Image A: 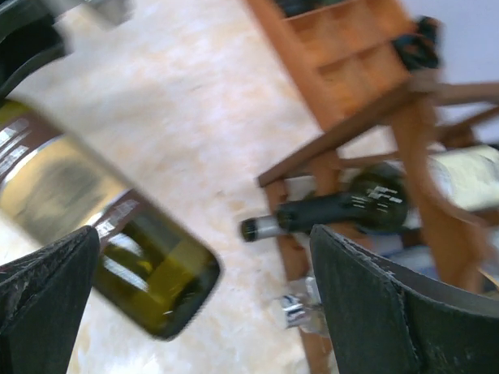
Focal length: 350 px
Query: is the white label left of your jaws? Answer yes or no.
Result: No
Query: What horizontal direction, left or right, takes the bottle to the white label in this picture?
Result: Right
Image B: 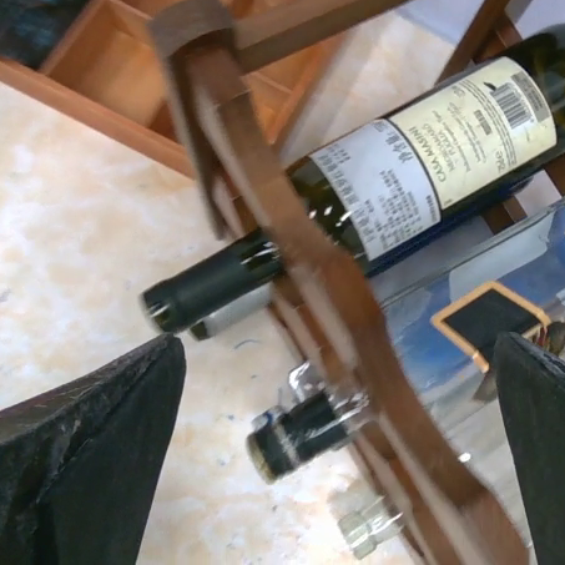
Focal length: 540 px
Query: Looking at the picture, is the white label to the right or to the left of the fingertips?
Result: Right
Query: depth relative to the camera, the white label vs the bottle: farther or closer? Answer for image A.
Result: Farther
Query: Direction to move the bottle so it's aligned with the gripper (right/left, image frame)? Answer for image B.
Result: Left
